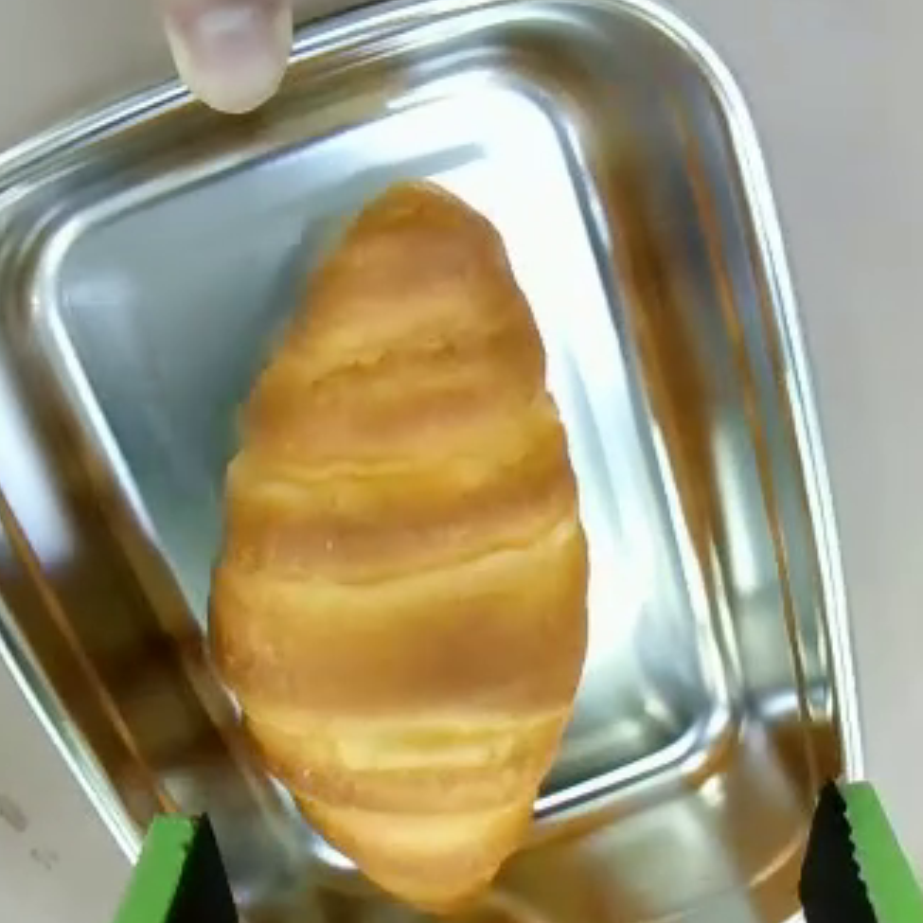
(1) Moving the container near x=86, y=299 toward the bread: is that a move to the left or to the right in this view?
Solution: right
(2) To get to the bread, what vertical direction in the photo does the container near x=86, y=299 need to move in?
Solution: down
(3) From what you can see, is the bread too wide to fit between fingers opened to 100mm?
Solution: nope
